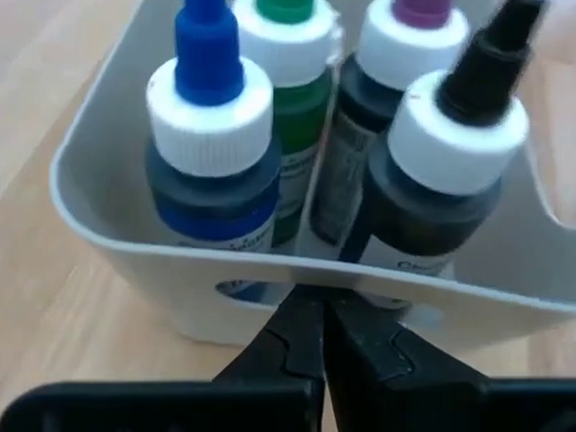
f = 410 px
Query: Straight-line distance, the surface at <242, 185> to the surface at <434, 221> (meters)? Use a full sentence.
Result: The segment joining the surface at <242, 185> and the surface at <434, 221> has a length of 0.043 meters.
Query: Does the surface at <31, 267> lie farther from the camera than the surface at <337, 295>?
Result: Yes.
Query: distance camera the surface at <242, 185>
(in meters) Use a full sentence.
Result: The range from the camera to the surface at <242, 185> is 0.092 meters.
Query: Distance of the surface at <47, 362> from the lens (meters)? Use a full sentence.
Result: The surface at <47, 362> appears at a camera distance of 0.147 meters.
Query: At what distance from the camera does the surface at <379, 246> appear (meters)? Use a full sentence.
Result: The camera is separated from the surface at <379, 246> by 0.103 meters.
